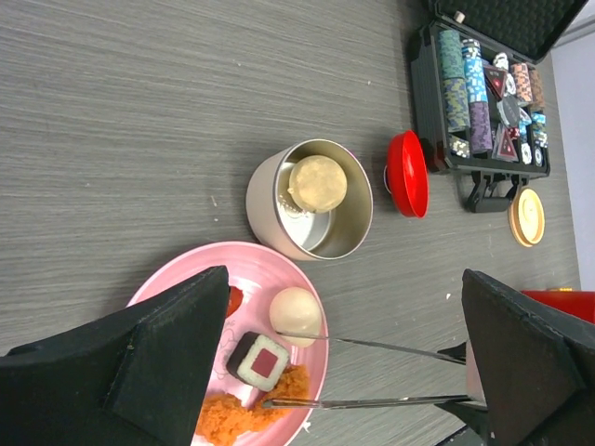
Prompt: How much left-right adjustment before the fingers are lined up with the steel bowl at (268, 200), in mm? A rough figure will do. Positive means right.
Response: -69

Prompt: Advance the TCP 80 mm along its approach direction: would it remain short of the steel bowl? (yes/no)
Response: yes

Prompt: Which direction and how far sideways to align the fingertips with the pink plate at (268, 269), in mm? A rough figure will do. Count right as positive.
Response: -76

